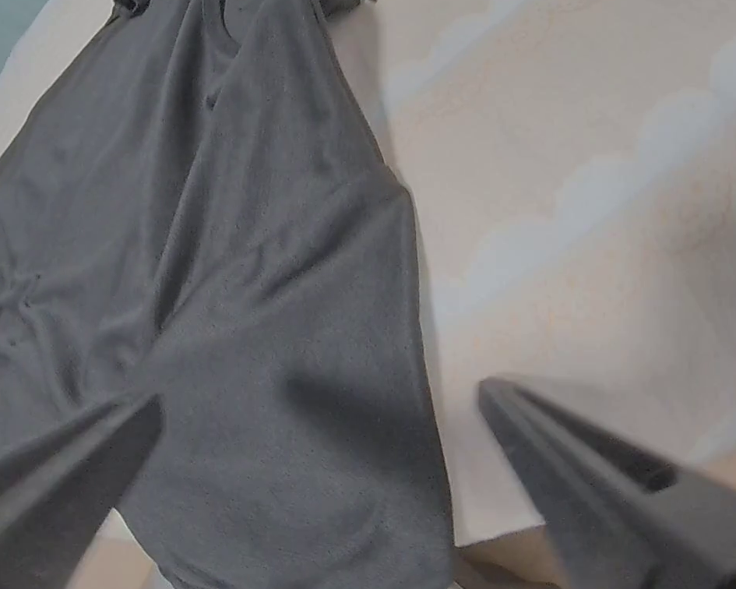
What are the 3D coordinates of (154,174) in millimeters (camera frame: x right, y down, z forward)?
(-114, -60, 189)

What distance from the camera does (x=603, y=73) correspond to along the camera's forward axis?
0.101 m

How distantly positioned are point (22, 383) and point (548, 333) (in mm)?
311

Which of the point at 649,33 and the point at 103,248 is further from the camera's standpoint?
the point at 103,248

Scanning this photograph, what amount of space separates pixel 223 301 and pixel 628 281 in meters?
0.131

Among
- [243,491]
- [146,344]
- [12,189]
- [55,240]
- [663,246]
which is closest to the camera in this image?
[663,246]

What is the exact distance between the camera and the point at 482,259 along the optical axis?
0.113 metres

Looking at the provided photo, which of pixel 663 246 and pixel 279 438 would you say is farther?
pixel 279 438

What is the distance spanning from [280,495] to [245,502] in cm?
1.6

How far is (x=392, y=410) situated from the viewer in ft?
0.389

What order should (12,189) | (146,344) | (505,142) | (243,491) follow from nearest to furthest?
1. (505,142)
2. (243,491)
3. (146,344)
4. (12,189)

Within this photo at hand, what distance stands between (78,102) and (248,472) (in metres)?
0.375

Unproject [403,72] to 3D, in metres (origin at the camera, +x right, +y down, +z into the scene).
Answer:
(0.015, -0.082, 0.137)

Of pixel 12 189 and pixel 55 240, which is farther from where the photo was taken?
pixel 12 189

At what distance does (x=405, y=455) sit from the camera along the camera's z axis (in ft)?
0.379

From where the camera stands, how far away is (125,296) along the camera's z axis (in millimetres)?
185

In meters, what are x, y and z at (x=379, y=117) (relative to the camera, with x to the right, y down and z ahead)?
(0.006, -0.064, 0.138)

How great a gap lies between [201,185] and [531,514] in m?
0.168

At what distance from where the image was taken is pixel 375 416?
0.120 meters

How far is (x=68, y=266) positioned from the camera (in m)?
0.219

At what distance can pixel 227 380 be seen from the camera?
14.2 cm

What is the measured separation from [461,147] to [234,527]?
5.94 inches

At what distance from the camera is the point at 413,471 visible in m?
0.114
